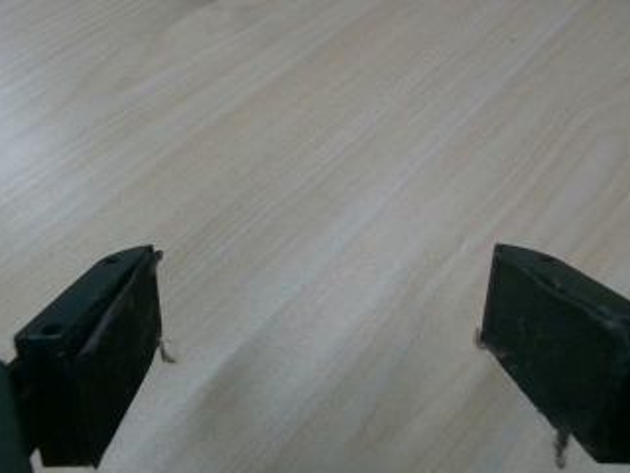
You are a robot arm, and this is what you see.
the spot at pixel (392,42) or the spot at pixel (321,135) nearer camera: The spot at pixel (321,135).
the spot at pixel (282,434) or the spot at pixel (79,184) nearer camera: The spot at pixel (282,434).
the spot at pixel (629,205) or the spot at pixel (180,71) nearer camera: The spot at pixel (629,205).
